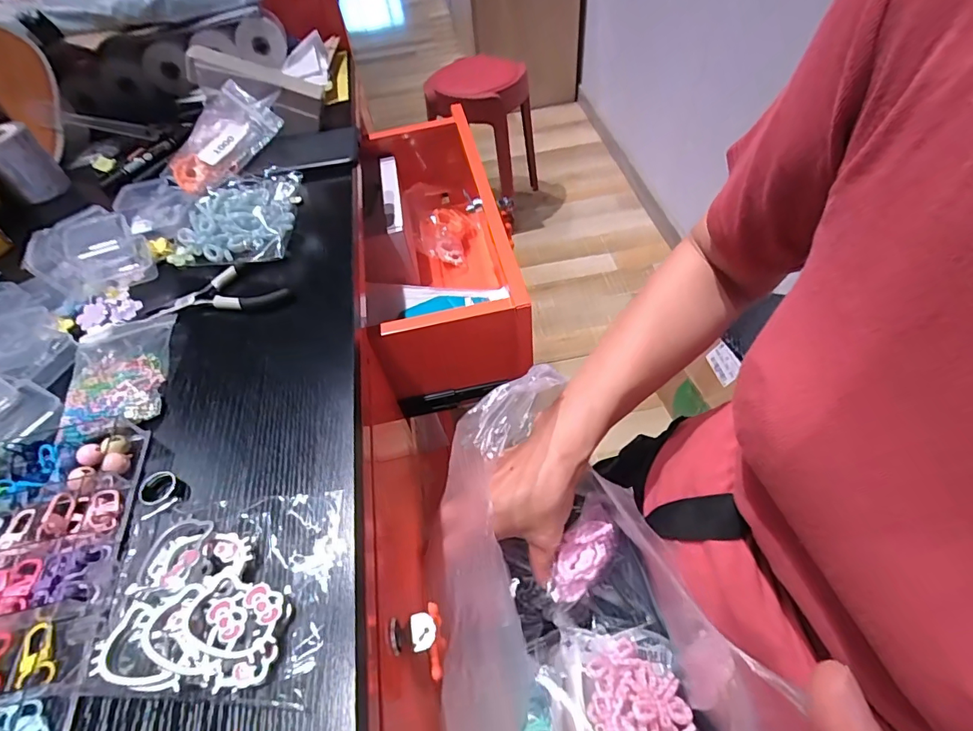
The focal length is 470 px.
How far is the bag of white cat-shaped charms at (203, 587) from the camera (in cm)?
23.1
